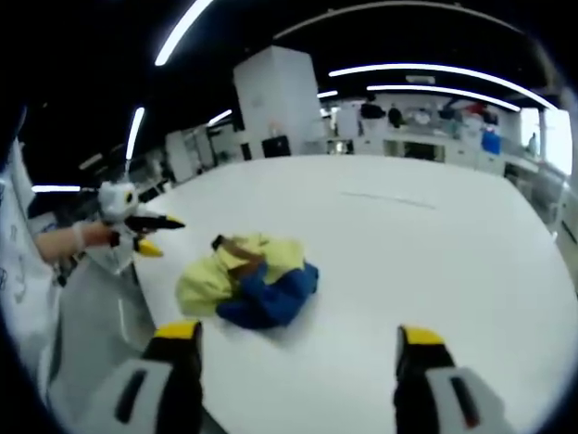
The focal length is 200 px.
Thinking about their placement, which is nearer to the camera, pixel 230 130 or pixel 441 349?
pixel 441 349

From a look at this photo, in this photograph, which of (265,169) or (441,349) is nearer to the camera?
(441,349)

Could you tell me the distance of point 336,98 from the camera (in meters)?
5.094

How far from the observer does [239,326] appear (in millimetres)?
225

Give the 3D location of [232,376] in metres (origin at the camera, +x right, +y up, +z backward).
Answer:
(-0.067, -0.177, -0.158)

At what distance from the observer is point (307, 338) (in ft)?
0.638

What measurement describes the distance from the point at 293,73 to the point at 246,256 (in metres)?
3.391

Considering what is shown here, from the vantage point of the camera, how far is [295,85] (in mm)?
2690

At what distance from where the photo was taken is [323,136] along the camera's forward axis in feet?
8.659

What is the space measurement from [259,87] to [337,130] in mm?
1523

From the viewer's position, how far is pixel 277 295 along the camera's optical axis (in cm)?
20.6

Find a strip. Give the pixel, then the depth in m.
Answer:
(405,201), 0.456 m

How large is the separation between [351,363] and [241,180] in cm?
101.0

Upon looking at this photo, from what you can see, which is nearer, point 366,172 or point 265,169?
point 366,172

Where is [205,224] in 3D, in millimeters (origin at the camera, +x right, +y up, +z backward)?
(-263, -21, -573)

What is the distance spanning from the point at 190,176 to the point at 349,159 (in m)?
5.643

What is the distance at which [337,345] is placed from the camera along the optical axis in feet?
0.583

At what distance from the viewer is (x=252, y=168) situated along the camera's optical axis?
134.3 cm
